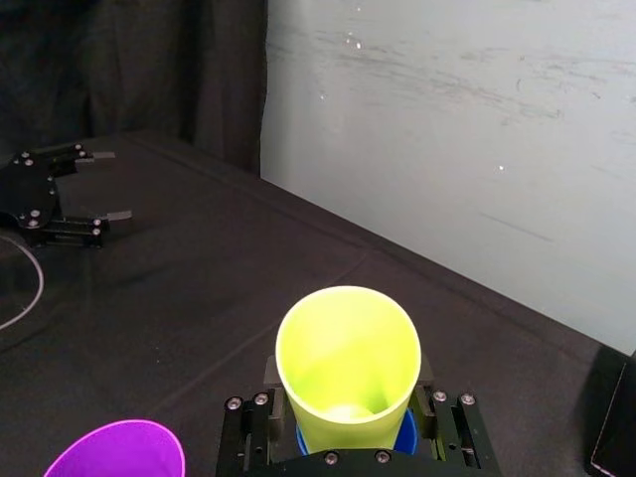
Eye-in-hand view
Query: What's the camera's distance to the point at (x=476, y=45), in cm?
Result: 59.0 cm
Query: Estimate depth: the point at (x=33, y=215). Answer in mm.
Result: 296 mm
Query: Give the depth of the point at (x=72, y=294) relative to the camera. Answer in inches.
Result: 15.3 in
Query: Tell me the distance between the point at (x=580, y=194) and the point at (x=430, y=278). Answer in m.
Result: 0.304 m
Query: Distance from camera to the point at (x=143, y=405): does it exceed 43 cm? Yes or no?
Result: no
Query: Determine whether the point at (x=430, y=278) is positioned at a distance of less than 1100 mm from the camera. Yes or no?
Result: yes
